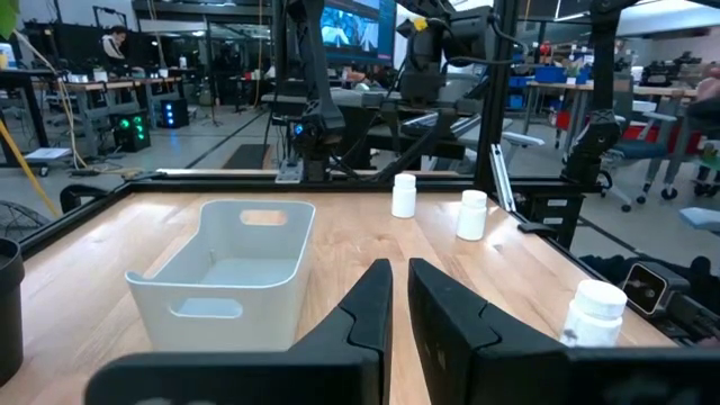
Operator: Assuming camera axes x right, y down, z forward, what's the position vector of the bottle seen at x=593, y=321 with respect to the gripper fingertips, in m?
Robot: (0.175, 0.073, 0.181)
